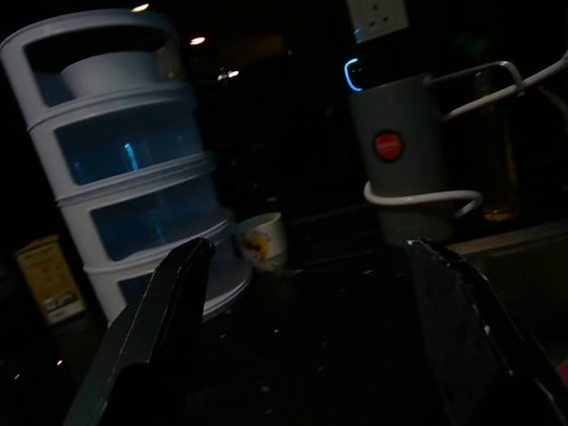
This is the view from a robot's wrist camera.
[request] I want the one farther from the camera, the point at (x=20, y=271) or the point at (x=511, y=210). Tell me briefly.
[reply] I think the point at (x=20, y=271).
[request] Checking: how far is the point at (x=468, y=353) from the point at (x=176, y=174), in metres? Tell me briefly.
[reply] It's about 0.465 meters.
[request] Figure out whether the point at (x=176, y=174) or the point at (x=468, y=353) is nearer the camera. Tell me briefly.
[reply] Going with the point at (x=468, y=353).
